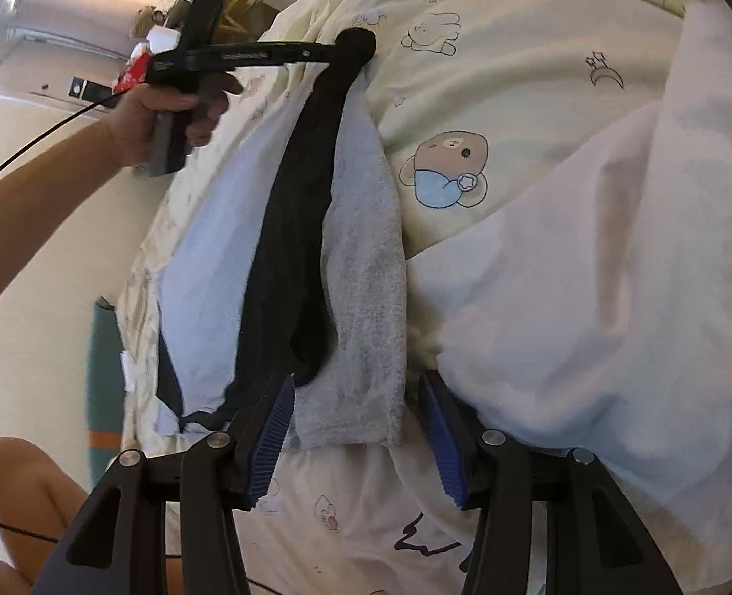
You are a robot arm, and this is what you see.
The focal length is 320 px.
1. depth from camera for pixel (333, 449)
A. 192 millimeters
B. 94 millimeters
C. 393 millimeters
A
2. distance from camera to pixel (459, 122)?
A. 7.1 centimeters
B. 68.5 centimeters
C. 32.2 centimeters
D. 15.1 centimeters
D
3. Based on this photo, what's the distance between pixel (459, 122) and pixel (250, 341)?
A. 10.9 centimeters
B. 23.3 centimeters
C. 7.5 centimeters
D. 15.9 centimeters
B
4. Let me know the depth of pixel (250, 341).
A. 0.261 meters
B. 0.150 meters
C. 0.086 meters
A
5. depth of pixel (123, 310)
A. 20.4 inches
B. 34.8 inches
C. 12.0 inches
B
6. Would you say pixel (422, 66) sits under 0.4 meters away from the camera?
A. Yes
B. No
A
